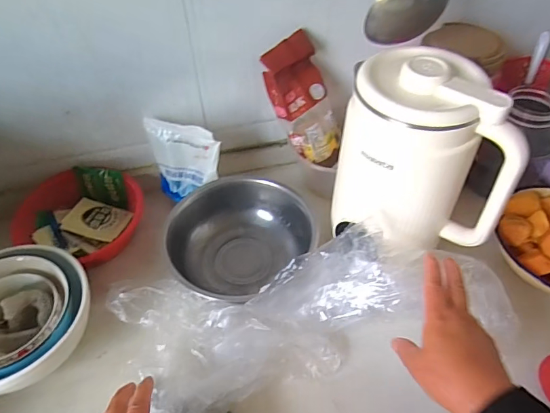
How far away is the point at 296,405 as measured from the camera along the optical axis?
46.4cm

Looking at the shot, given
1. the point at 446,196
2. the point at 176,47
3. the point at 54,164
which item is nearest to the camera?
the point at 446,196

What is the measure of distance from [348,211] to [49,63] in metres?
0.415

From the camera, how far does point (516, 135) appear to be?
40.0 centimetres

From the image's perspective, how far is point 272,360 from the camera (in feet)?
1.551

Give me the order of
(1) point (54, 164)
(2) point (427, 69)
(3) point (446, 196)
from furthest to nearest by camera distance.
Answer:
(1) point (54, 164) → (3) point (446, 196) → (2) point (427, 69)

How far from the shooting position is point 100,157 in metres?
0.647

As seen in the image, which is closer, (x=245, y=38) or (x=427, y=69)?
(x=427, y=69)

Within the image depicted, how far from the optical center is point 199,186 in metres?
0.613

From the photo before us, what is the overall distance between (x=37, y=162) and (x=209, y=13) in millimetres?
323

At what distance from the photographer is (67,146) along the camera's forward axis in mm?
613

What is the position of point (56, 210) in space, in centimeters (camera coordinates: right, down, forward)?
(-32.6, 0.6, 63.1)

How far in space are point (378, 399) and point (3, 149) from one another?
578 mm

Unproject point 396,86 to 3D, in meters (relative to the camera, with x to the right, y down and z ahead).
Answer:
(0.120, -0.119, 0.418)

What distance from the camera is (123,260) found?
23.79 inches

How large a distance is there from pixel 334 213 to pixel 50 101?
404 millimetres

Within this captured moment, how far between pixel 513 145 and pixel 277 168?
39.6cm

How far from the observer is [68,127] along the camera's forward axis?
59.5 centimetres

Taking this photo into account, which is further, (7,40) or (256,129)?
(256,129)

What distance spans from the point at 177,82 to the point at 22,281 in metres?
0.324

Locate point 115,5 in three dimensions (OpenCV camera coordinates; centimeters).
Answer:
(-19.2, -24.2, 51.1)

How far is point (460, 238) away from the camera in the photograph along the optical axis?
1.633 ft

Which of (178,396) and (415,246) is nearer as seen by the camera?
(178,396)
